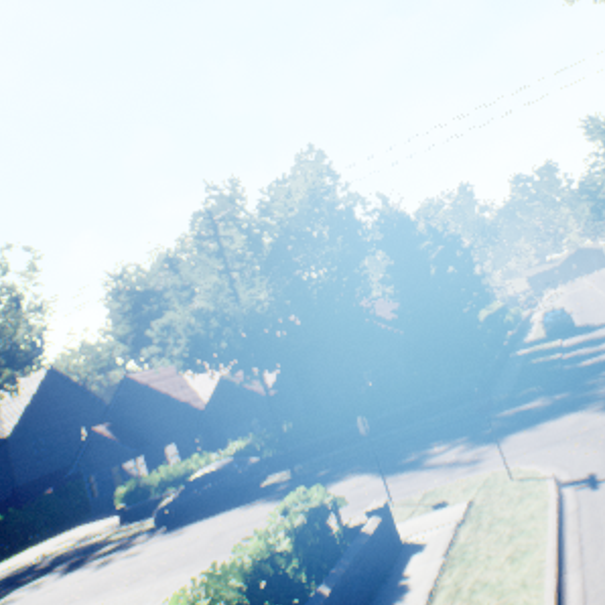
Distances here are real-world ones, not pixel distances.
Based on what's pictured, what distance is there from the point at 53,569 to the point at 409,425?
52.9 feet

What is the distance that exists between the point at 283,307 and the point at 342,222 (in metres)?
6.36

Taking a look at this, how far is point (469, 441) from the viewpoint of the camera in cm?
2166

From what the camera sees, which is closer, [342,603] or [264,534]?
[342,603]

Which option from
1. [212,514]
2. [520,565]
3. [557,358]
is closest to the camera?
[520,565]

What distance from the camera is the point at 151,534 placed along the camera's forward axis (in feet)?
99.3

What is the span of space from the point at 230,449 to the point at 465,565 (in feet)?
78.0

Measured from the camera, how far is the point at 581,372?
83.0ft

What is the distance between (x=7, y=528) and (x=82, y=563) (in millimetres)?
18746

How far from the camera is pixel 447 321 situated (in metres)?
31.7

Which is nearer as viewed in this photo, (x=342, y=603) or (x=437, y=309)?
(x=342, y=603)

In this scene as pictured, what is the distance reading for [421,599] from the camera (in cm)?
1128

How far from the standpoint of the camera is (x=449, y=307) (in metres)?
32.1

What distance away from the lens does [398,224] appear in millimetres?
32121

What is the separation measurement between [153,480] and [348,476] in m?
14.8

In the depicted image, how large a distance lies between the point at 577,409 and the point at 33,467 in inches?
1741

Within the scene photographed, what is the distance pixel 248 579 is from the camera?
1085 cm

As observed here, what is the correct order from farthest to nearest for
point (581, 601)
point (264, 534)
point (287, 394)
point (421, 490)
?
point (287, 394), point (421, 490), point (264, 534), point (581, 601)

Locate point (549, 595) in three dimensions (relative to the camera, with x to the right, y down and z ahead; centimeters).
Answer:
(344, 388, 944)

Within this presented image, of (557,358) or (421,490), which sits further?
(557,358)

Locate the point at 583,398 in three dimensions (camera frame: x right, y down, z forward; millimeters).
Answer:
(9043, 2944, 20638)

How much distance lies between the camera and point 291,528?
12.2 meters

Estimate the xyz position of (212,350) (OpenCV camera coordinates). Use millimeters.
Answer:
(-4048, 1919, 33079)
